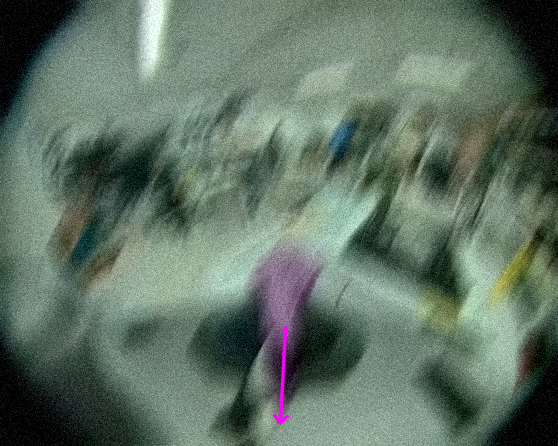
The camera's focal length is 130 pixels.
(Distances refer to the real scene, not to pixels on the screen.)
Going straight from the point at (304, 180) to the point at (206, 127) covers 9.1 ft.
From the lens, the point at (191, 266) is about 4.7 ft away.
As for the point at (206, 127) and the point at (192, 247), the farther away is the point at (206, 127).
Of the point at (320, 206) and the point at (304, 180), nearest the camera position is the point at (320, 206).
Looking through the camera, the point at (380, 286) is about 0.5 ft away.
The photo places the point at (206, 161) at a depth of 8.0 ft.
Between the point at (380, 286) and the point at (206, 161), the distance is 10.6 ft.
